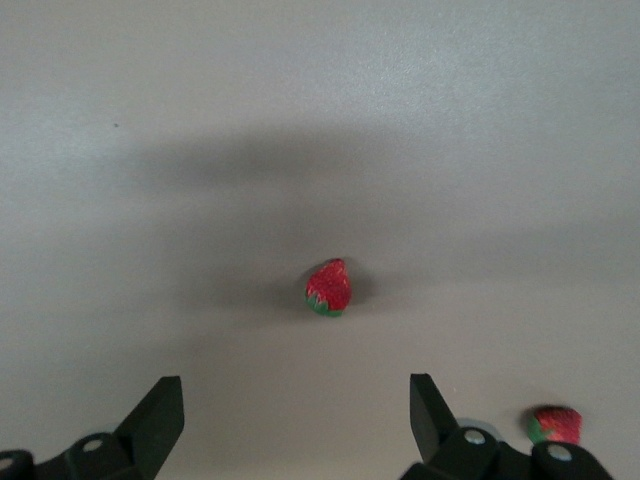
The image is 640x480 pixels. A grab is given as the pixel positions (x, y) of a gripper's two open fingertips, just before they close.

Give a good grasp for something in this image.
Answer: [[291, 281], [365, 290]]

